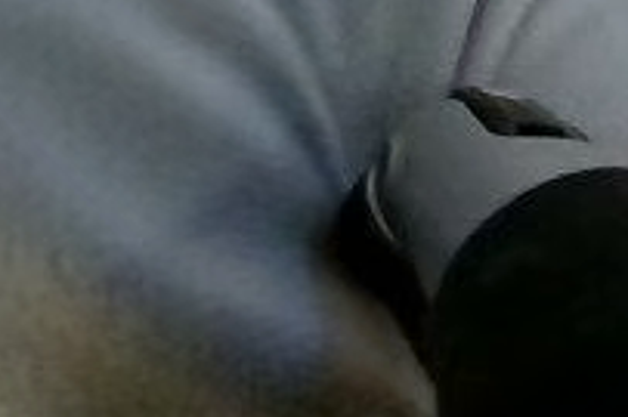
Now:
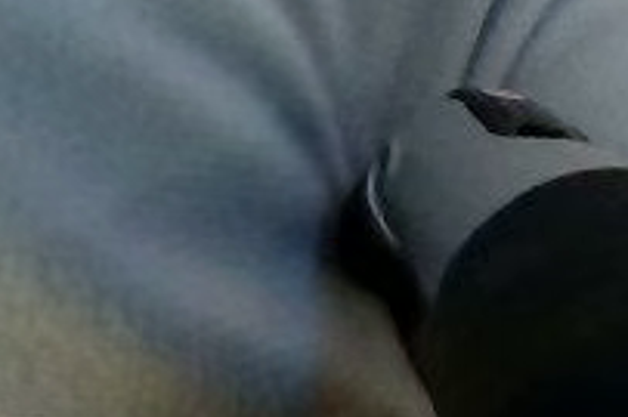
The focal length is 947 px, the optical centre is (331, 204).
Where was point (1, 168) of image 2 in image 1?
moved
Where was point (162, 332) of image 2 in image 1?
moved
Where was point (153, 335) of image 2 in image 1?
moved
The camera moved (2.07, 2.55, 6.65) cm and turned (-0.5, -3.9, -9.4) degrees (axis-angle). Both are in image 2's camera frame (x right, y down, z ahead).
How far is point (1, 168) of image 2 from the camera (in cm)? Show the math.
Match in image 1: it moved, so can't triangulate
Depth ~ 8.4 cm
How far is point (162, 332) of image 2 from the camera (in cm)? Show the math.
Match in image 1: it moved, so can't triangulate
Depth ~ 9.1 cm
